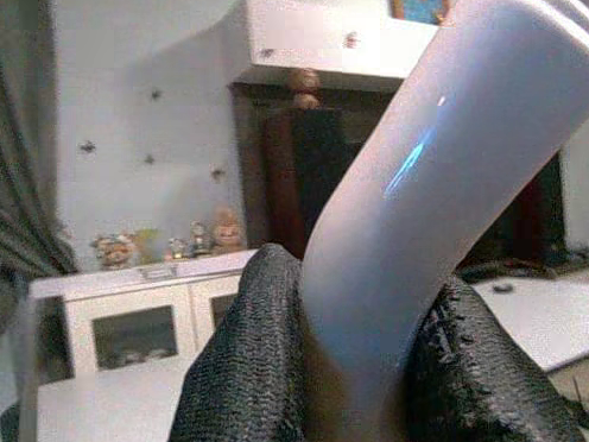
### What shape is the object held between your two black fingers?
A bent, rounded tube

### How much distance separates the camera from the point at (458, 168)? Roughly is fine. Say it as you would aloud.
Sixty-five millimetres

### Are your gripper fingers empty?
No, they are holding a smooth, pale object.

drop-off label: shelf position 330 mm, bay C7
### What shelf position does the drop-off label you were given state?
The label gives a shelf position of 330 mm.

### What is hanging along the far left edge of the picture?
A dark grey curtain

